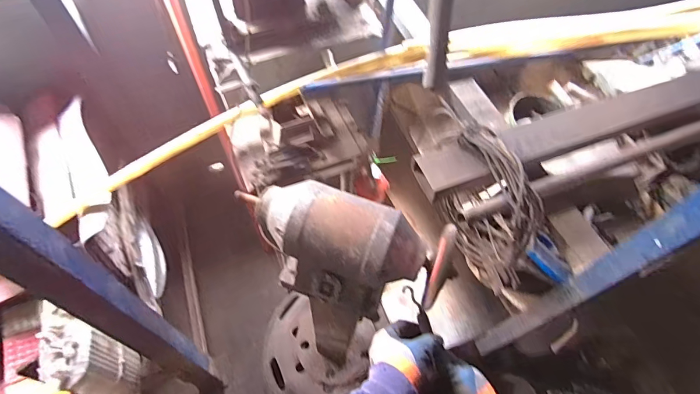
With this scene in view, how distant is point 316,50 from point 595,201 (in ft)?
3.459

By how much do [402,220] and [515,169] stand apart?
0.381 meters

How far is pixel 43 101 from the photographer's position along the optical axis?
4.244ft

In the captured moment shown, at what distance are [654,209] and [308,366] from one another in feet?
4.633

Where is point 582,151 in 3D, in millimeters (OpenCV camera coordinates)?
(803, -158, 1341)

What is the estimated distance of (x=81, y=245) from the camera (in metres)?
1.034

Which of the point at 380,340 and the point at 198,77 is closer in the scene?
the point at 380,340

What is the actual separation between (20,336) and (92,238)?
0.406 m

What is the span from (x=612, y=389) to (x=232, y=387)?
139.4cm

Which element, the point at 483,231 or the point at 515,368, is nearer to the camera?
the point at 483,231

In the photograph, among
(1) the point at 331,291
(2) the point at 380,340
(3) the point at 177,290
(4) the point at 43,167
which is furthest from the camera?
(3) the point at 177,290

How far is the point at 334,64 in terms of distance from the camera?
3.622ft

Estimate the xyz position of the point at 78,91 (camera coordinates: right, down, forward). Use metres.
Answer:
(-0.893, -0.348, 1.324)

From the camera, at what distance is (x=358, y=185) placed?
150.8 cm

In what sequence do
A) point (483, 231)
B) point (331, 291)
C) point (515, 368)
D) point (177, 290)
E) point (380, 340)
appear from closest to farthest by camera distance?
point (380, 340)
point (331, 291)
point (483, 231)
point (515, 368)
point (177, 290)

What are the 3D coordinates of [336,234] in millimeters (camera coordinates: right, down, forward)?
(-20, 55, 569)

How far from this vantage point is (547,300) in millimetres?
1178

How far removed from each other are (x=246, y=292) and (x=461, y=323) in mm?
893

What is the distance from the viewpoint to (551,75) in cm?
171.0

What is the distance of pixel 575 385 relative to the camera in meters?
1.355

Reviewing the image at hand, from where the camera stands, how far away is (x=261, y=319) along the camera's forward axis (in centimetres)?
164.7

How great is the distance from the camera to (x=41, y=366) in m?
0.903

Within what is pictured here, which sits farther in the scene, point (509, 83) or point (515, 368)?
point (509, 83)
